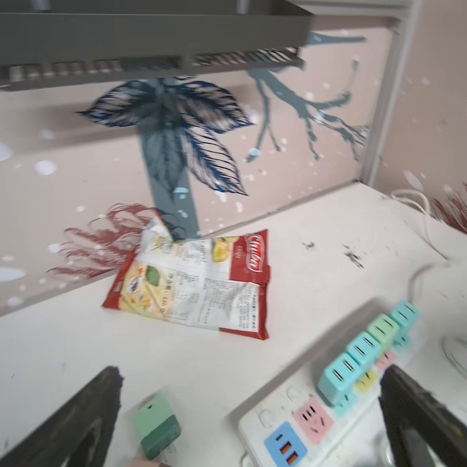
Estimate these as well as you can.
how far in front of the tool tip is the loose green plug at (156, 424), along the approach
around 0.112 metres

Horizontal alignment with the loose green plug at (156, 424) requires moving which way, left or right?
left

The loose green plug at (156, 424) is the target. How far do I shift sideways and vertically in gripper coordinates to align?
0.102 metres to the left and 0.232 metres down

